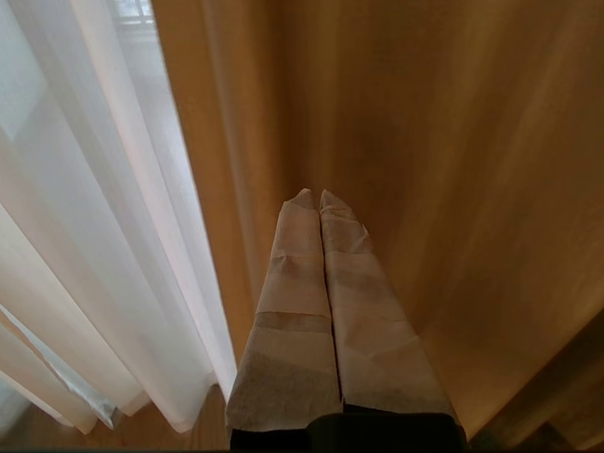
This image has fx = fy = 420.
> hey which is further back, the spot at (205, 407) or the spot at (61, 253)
the spot at (205, 407)
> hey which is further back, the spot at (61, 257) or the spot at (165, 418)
the spot at (165, 418)
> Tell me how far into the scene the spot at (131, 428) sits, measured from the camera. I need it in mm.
1057 mm
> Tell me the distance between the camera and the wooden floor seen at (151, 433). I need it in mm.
1049 mm
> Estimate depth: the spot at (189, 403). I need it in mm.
1048 mm
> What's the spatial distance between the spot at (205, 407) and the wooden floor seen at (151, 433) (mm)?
146 mm
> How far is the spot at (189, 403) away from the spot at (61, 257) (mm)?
583 mm
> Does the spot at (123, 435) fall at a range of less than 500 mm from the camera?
nope
